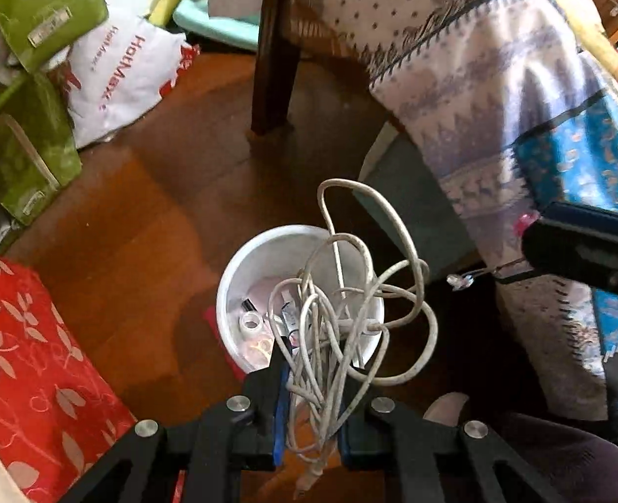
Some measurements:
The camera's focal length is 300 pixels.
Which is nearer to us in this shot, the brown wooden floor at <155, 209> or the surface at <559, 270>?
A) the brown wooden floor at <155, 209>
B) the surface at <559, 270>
B) the surface at <559, 270>
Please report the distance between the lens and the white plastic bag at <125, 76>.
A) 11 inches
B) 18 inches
B) 18 inches
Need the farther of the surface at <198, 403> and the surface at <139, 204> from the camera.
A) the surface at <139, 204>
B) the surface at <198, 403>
A) the surface at <139, 204>
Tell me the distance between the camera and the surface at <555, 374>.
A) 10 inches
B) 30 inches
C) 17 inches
A) 10 inches
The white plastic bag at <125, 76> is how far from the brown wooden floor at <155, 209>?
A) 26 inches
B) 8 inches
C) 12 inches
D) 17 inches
C) 12 inches
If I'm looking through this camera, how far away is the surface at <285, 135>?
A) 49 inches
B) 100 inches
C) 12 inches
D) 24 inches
D) 24 inches
